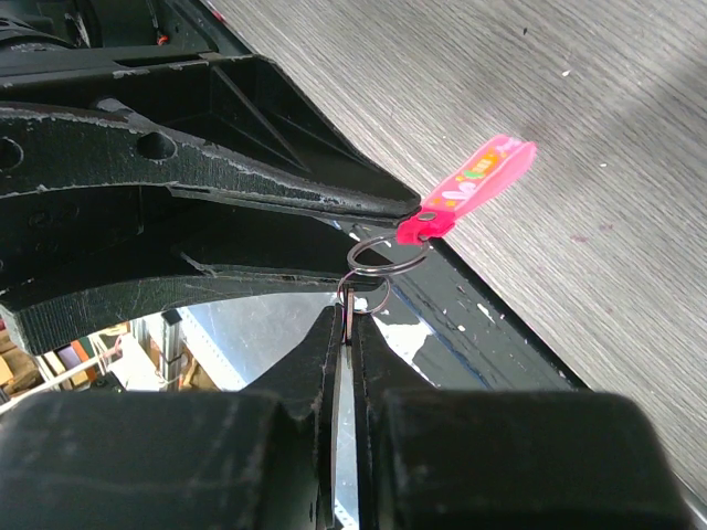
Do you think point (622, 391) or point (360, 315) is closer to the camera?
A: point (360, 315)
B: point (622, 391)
A
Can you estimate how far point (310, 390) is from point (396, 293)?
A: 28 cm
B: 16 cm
A
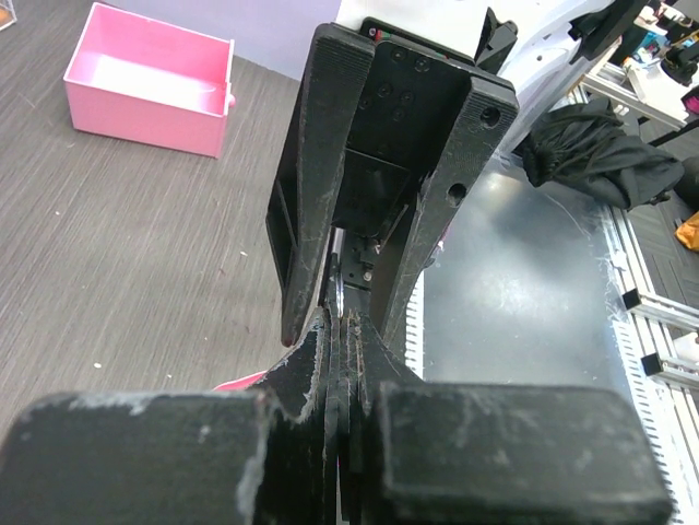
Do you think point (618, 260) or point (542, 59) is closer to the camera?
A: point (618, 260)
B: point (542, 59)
B
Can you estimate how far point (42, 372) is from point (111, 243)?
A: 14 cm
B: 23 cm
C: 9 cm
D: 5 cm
A
